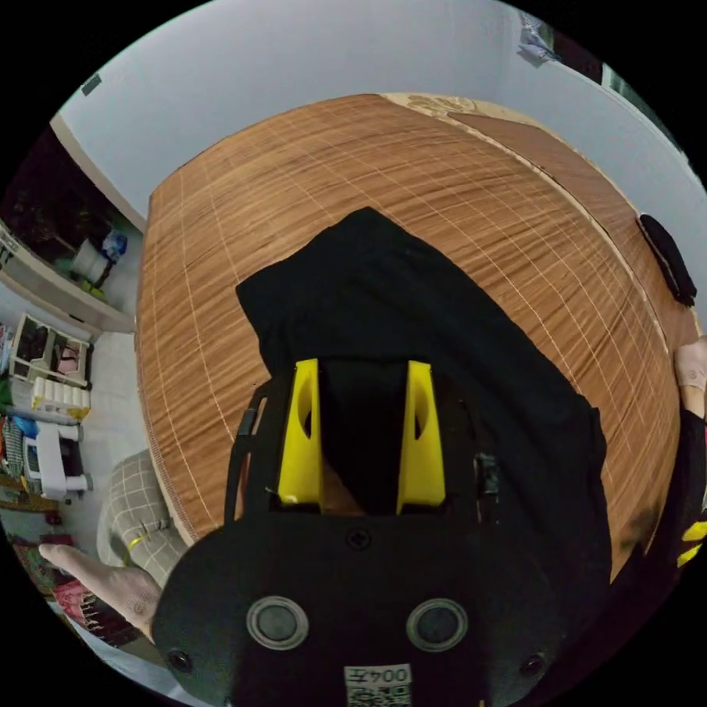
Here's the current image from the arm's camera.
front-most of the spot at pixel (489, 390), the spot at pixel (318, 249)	spot at pixel (489, 390)
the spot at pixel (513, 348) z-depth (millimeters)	215
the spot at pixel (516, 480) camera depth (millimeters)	170
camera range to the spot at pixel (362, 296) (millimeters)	250
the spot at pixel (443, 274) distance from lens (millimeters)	254
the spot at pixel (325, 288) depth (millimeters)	256
